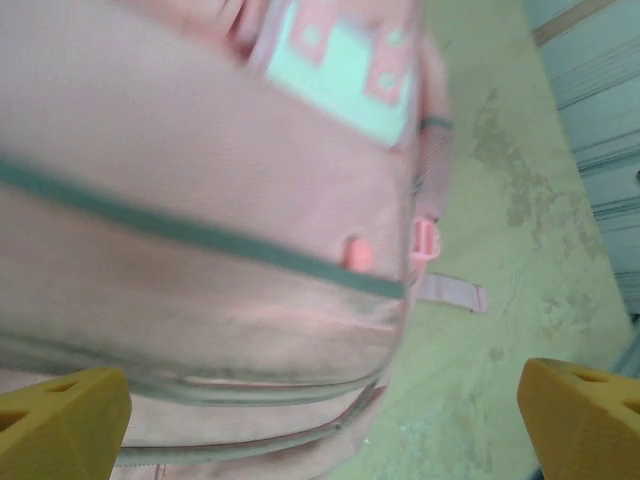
Report the depth difference of the spot at 505,421 with respect to the spot at 613,386. In cm, please. -> Approximately 31.0 centimeters
Is it more than 9.7 centimeters from the camera to the spot at 80,249? -> Yep
Of the spot at 414,50 and the spot at 519,255, which lies nearer to the camera? -> The spot at 414,50
How far away does the spot at 505,229 sit from the point where this was shot? In cm, please. -> Approximately 44.3 centimeters
Estimate how far from the lens the spot at 44,197 is. In cm, please. -> Approximately 13.8 centimeters
how far is it the spot at 613,386 to the spot at 519,255
In cm, please. -> Approximately 41.6 centimeters
